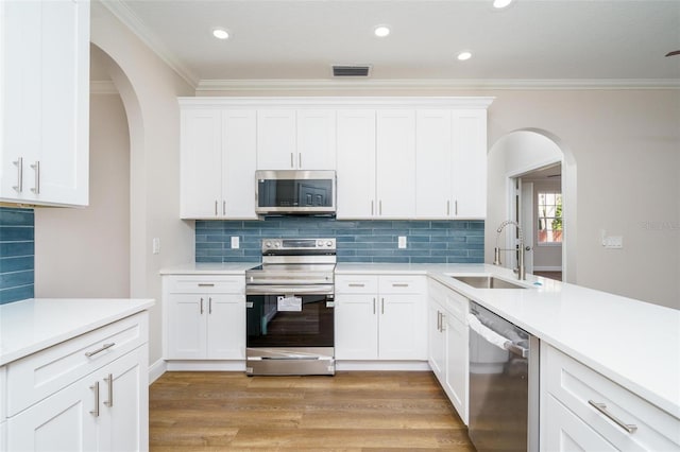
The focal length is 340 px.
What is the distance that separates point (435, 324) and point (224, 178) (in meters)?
2.26

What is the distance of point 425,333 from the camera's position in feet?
9.35

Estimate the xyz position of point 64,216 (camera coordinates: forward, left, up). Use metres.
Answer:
(2.87, 2.35, 0.08)

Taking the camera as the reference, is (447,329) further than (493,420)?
Yes

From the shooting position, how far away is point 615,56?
9.54 feet

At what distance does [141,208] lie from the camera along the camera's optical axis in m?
2.57

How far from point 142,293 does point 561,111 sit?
421 centimetres

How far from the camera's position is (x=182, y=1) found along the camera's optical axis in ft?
7.29

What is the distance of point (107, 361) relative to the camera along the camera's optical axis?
52.9 inches

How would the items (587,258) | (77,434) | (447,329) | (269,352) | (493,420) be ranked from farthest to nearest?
1. (587,258)
2. (269,352)
3. (447,329)
4. (493,420)
5. (77,434)

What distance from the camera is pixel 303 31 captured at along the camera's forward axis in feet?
8.32

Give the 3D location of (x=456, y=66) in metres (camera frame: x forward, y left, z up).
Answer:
(3.09, -1.07, 1.46)

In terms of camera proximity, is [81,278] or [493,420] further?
[81,278]

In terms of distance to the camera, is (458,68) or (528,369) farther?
(458,68)

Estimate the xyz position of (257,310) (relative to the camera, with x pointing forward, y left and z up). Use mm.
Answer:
(2775, 678, -696)

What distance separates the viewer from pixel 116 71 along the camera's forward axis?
2367mm

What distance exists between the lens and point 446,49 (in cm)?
279

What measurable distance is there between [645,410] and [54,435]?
170 cm

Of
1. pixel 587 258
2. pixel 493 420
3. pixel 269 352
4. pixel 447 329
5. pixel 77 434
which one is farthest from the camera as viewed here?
pixel 587 258

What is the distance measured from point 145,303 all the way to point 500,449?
1.74 meters

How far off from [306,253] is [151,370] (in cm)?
162

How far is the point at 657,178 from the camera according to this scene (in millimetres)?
3418

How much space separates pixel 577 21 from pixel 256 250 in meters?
3.23
